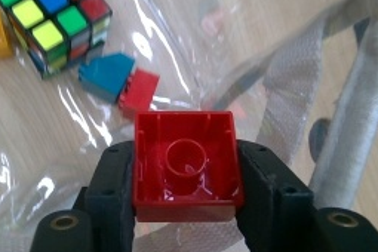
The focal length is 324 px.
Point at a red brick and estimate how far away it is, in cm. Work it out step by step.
Pixel: (184, 165)
Edges: (189, 111), (189, 221)
Size in pixels = 221 - 111 = 110 px
True size ≈ 3.6 cm
Depth = focal length × true size / size in pixels = 324 × 3.6 / 110 = 10.6 cm
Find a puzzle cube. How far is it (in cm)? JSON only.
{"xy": [52, 13], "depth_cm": 20.4}
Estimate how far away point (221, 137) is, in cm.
10.9
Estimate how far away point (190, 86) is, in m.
0.284
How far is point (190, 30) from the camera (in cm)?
28.9
